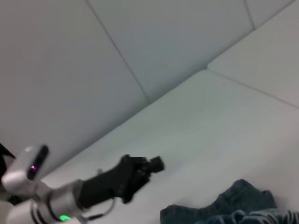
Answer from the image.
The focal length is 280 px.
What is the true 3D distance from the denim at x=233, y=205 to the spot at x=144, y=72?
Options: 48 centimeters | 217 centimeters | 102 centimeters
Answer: 48 centimeters
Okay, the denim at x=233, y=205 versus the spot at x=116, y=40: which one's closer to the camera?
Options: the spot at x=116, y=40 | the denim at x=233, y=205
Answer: the denim at x=233, y=205
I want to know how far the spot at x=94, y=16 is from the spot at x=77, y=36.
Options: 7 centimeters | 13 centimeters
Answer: 7 centimeters
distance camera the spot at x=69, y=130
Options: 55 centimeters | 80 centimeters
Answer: 80 centimeters
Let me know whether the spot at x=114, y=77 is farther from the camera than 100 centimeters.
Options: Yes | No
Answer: No
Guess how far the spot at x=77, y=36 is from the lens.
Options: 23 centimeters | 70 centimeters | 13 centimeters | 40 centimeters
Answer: 70 centimeters
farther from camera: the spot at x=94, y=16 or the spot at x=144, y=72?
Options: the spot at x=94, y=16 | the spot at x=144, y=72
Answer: the spot at x=144, y=72
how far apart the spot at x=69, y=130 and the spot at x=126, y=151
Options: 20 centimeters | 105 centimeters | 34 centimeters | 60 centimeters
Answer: 20 centimeters
